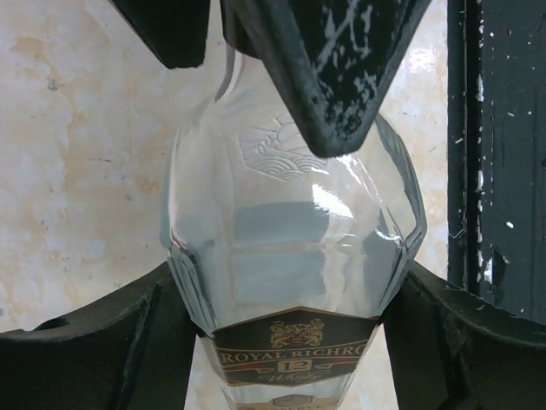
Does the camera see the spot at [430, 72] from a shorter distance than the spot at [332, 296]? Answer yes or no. no
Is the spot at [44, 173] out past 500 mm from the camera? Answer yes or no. no
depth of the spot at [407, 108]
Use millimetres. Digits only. 255
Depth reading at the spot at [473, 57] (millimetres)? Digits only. 253
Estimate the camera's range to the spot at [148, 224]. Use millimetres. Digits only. 256
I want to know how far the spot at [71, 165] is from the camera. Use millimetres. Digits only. 253
